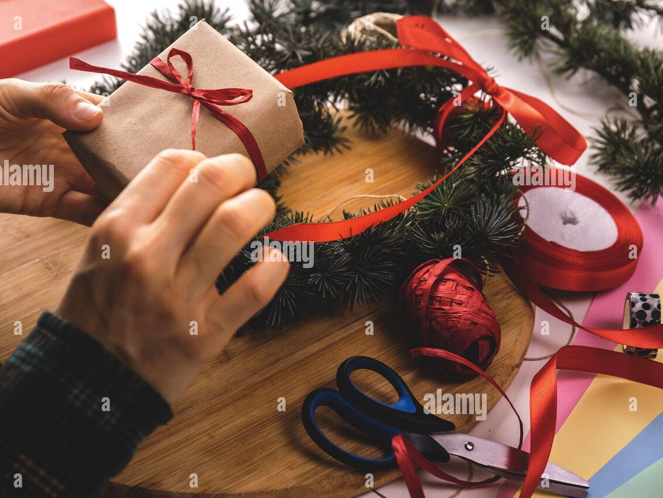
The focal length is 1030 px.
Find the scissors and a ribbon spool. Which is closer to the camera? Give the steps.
Scissors: at (416, 430), depth: about 62.2 cm
Ribbon spool: at (578, 237), depth: about 72.1 cm
Comparison: 62.2 < 72.1
Closer to the camera: scissors
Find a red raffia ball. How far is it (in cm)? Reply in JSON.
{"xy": [450, 315], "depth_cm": 62.8}
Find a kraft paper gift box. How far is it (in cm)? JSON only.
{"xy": [173, 112], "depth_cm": 62.8}
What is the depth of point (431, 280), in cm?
63.6
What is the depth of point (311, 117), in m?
0.760
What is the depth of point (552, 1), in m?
0.864
